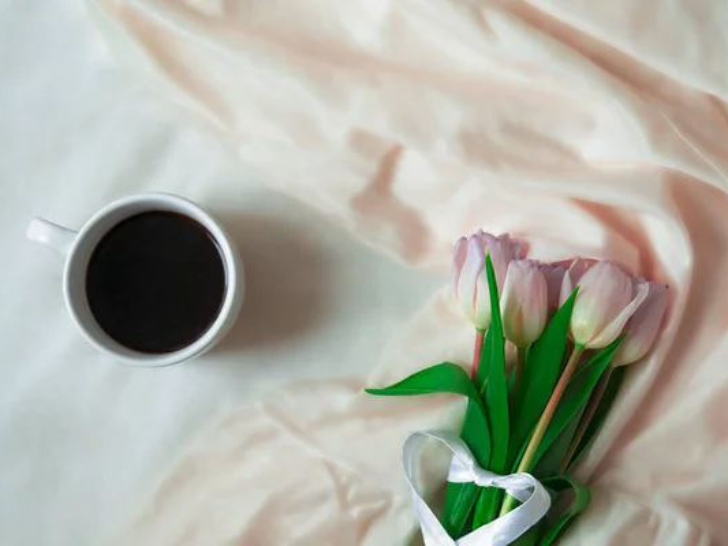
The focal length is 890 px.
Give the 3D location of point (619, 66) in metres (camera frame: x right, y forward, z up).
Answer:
(0.18, 0.62, 0.14)

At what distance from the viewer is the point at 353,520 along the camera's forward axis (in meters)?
0.66

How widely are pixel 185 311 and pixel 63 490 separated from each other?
7.0 inches

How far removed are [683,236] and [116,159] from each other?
43 centimetres

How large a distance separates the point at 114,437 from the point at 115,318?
103 millimetres

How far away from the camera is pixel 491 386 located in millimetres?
598

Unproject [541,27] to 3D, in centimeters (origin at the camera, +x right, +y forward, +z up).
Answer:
(12, 62, 17)

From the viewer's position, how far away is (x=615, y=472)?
0.63 meters

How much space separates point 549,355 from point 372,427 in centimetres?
15

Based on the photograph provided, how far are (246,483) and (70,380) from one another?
0.53 ft

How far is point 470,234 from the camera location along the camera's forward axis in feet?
2.21

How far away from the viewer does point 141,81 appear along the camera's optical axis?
0.70 meters

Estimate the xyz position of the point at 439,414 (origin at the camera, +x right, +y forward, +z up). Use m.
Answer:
(0.06, 0.66, -0.10)

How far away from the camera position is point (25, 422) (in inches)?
27.5

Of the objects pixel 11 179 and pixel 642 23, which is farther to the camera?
pixel 11 179

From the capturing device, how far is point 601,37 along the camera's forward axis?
0.60m

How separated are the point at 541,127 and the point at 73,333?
391 mm

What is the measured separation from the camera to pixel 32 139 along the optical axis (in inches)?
27.8

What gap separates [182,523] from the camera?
68 cm
